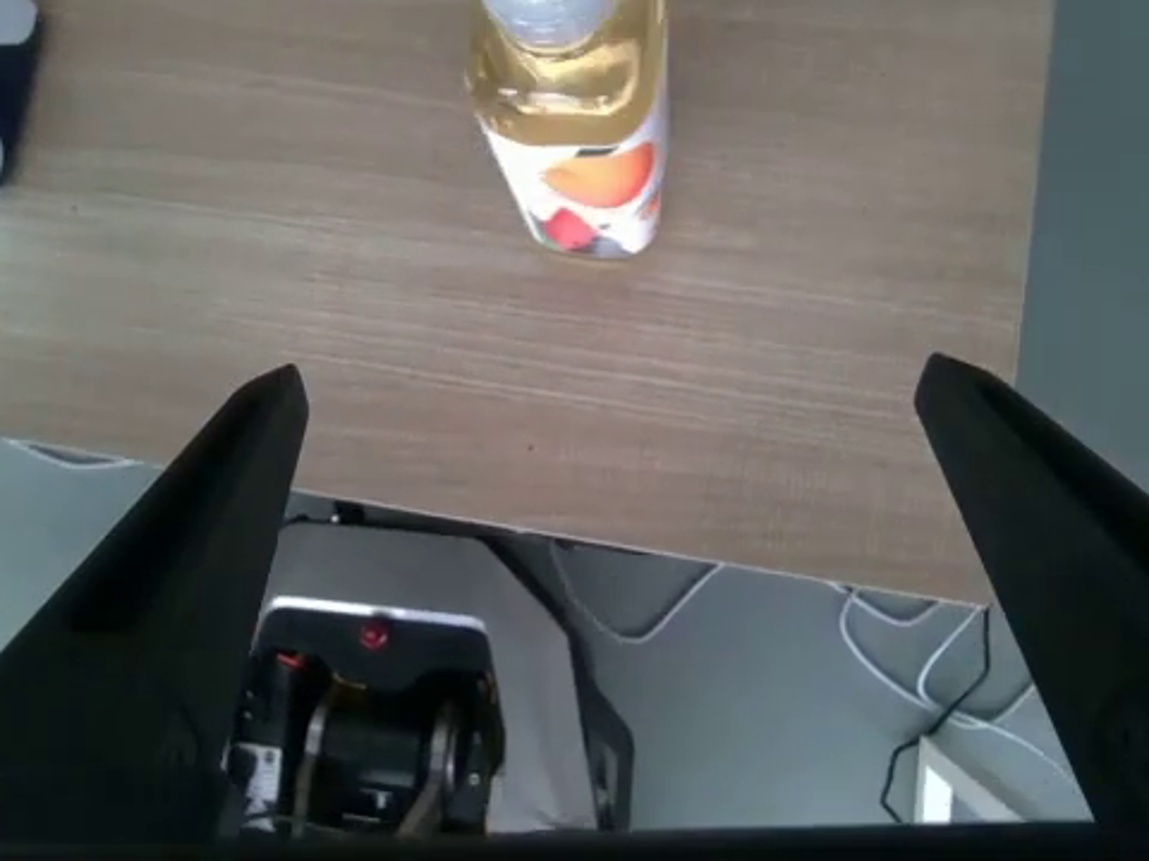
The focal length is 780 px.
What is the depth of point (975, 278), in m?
0.355
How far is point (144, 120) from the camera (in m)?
0.419
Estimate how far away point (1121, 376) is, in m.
1.013
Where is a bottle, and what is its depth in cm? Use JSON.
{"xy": [570, 56], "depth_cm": 22.1}
